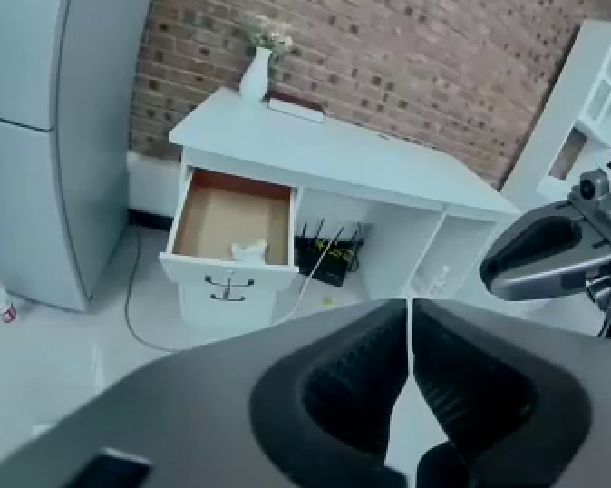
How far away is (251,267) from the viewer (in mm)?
715

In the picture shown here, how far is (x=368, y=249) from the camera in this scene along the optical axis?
1.628 metres

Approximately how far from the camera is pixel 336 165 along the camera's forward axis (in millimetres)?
868

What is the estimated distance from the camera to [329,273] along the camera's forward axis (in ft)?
5.220

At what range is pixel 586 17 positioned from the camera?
2.598 feet

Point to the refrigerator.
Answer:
(28, 49)

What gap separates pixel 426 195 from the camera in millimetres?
902

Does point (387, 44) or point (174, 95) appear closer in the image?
point (387, 44)

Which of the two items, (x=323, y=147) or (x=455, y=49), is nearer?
(x=323, y=147)

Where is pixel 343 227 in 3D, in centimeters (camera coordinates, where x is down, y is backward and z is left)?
(-9.1, -162.6, -21.6)

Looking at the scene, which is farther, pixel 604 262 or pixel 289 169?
pixel 289 169

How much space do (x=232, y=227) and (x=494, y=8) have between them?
67.03 inches

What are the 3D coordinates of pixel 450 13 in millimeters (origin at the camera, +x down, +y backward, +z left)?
(-1166, -930, -659)

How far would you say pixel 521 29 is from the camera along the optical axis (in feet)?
3.091

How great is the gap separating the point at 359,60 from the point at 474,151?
100.7 centimetres

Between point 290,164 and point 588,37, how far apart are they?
2.118 m

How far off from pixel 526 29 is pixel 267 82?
1.592 meters

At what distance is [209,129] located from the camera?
0.790m
